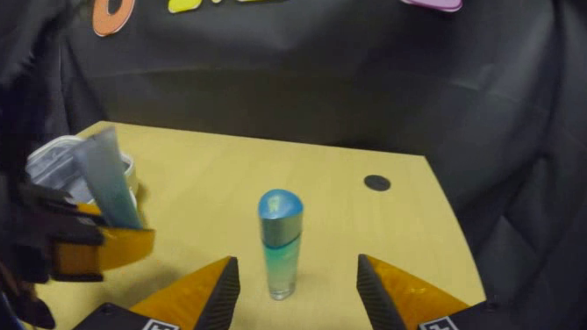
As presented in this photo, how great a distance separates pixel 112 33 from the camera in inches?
25.55

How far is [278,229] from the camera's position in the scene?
0.215 meters

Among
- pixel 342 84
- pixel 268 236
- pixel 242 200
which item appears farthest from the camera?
pixel 342 84

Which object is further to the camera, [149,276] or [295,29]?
[295,29]

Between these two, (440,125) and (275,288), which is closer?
(275,288)

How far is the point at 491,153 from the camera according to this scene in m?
0.586

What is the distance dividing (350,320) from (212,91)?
631mm

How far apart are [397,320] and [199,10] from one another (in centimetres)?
72.5

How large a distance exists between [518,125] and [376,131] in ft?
1.305

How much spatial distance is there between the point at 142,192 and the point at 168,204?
0.079m

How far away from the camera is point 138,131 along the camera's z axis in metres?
0.755

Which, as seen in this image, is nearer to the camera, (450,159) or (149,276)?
(149,276)

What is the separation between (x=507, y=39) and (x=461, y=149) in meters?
0.341

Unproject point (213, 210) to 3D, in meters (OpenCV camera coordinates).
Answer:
(-0.133, 0.087, 0.446)

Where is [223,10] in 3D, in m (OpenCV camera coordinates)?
(-0.167, -0.403, 0.533)

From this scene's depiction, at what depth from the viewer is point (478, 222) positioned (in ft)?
2.376

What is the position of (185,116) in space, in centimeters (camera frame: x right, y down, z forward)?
(-30.4, -15.0, 72.4)

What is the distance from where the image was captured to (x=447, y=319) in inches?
2.70

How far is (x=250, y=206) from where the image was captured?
0.455 metres

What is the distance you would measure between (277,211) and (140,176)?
0.453m

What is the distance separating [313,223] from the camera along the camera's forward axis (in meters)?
0.419

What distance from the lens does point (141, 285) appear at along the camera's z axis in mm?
297

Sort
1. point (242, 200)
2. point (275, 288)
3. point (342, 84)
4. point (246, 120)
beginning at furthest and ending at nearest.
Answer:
point (246, 120) → point (342, 84) → point (242, 200) → point (275, 288)
